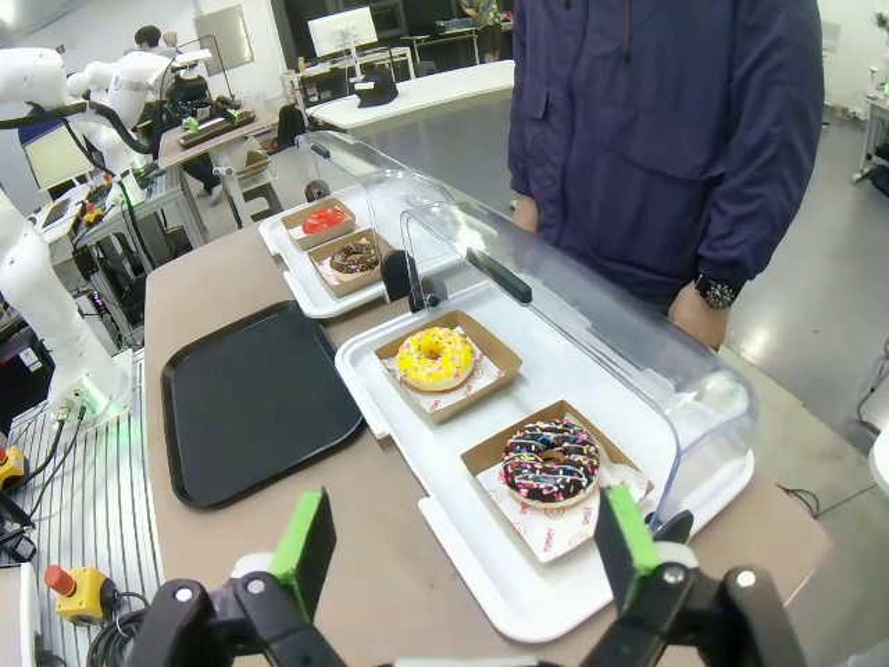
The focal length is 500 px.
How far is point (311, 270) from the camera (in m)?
0.852
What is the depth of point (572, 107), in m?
0.626
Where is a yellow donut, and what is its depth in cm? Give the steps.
Location: (436, 357)
Edges: (396, 359), (474, 359)
Apparent size = 474 − 396 = 78 px
Real size ≈ 9.2 cm
Depth = focal length × real size ÷ apparent size = 500 × 9.2 ÷ 78 = 59.0 cm
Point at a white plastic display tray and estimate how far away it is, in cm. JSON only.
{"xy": [532, 600], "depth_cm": 38.3}
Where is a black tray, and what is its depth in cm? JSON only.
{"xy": [257, 402], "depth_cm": 63.2}
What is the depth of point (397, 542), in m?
0.452
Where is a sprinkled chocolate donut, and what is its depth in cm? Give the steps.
Location: (550, 459)
Edges: (504, 469), (599, 458)
Apparent size = √((599 − 504)² + (469 − 458)²) = 96 px
Real size ≈ 8.9 cm
Depth = focal length × real size ÷ apparent size = 500 × 8.9 ÷ 96 = 46.4 cm
